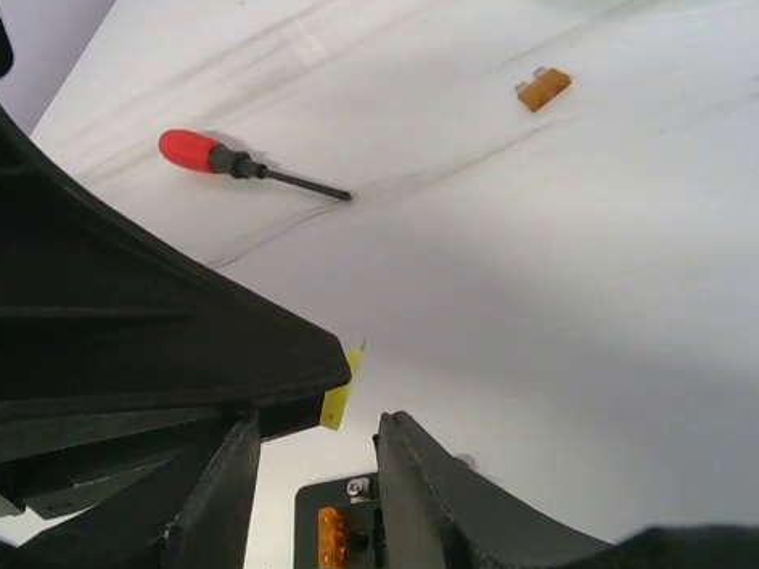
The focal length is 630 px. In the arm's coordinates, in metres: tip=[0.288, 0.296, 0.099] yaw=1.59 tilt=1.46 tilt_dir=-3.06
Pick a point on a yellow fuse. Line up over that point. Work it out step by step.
Yellow fuse: pixel (330, 519)
Where the gripper would land: (305, 424)
Error right in the picture ≈ -0.032 m, ignoring height (the point only appears right of the landing spot because of the viewpoint)
Error up in the picture ≈ -0.001 m
Picture right, in the arm's axes = (cos(yaw), sin(yaw)) = (cos(1.59), sin(1.59)) = (-0.019, 1.000)
Picture up, in the arm's axes = (-sin(yaw), cos(yaw)) = (-1.000, -0.019)
Move = error right × picture right + error up × picture up = -0.032 × (-0.019, 1.000) + (-0.001) × (-1.000, -0.019) = (0.002, -0.032) m
Goal = tip + move = (0.288, 0.296) + (0.002, -0.032) = (0.290, 0.264) m
Length of the move = √(0.002² + (-0.032)²) = 0.032 m
Lined up already (within 0.02 m)? 0.032 ≥ 0.02, so no
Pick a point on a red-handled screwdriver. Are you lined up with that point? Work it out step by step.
Red-handled screwdriver: pixel (187, 150)
Where the gripper would land: (305, 424)
Error right in the picture ≈ -0.134 m
Error up in the picture ≈ 0.244 m
Picture right, in the arm's axes = (cos(yaw), sin(yaw)) = (cos(1.59), sin(1.59)) = (-0.019, 1.000)
Picture up, in the arm's axes = (-sin(yaw), cos(yaw)) = (-1.000, -0.019)
Move = error right × picture right + error up × picture up = -0.134 × (-0.019, 1.000) + 0.244 × (-1.000, -0.019) = (-0.241, -0.139) m
Goal = tip + move = (0.288, 0.296) + (-0.241, -0.139) = (0.047, 0.157) m
Length of the move = √((-0.241)² + (-0.139)²) = 0.278 m
Lined up (within 0.02 m)? 0.278 ≥ 0.02, so no
